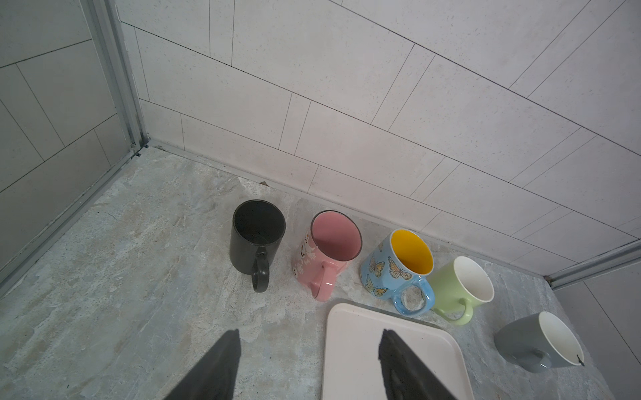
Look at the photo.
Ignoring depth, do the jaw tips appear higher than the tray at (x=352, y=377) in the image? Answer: Yes.
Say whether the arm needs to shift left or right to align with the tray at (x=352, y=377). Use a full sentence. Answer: In this image, the tray at (x=352, y=377) sits on the gripper's right.
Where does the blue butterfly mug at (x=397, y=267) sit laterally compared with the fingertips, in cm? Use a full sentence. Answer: The arm's lateral step to align the jaws with the blue butterfly mug at (x=397, y=267) is 14.7 centimetres to the right.
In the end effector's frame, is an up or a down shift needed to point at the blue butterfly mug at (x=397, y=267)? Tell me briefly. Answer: Move down.
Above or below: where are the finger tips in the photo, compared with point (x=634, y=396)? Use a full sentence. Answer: In the photo, the finger tips are above point (x=634, y=396).
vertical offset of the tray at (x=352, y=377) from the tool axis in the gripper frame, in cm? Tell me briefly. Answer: Move 27.9 centimetres down.
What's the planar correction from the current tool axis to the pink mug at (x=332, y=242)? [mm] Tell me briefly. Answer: Go 45 millimetres to the right and 136 millimetres down.
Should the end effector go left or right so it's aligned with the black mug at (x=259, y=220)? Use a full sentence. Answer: Aligning the TCP with the black mug at (x=259, y=220) requires a shift to the left.
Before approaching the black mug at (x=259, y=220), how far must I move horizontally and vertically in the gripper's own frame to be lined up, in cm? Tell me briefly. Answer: Shift 8.4 centimetres to the left and 9.7 centimetres down.
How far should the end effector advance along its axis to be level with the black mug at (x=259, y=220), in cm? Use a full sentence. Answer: In the gripper's forward direction, the gap from the tips to the black mug at (x=259, y=220) measures 28.2 centimetres.
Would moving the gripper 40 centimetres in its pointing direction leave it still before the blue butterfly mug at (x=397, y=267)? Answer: No
